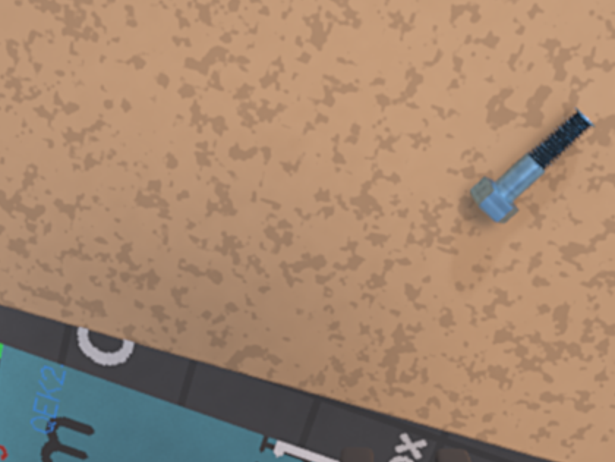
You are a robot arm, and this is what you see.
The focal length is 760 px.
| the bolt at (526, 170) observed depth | 10.4 centimetres. |
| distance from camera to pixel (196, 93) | 11.4 centimetres. |
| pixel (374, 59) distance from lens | 10.8 centimetres. |
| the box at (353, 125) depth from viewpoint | 11.1 centimetres. |
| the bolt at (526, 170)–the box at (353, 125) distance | 2.6 centimetres. |
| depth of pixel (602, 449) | 12.1 centimetres. |
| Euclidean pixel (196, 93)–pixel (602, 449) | 8.5 centimetres. |
